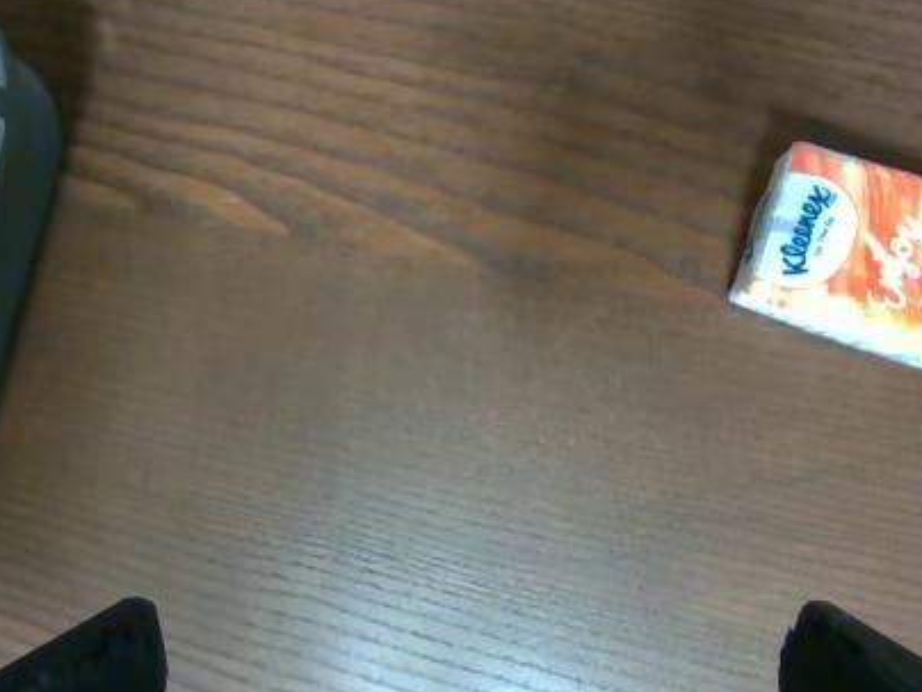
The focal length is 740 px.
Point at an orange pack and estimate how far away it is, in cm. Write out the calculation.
Location: (882, 245)
Edge pixels: (850, 342), (904, 173)
Size in pixels = sqrt((904 - 850)^2 + (342 - 173)^2) = 177 px
Physical size: about 5.5 cm
Depth = focal length * physical size / size in pixels = 740 * 5.5 / 177 = 23.0 cm
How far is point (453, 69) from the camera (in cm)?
27.4
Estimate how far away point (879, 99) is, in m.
0.258
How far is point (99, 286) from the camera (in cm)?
28.9
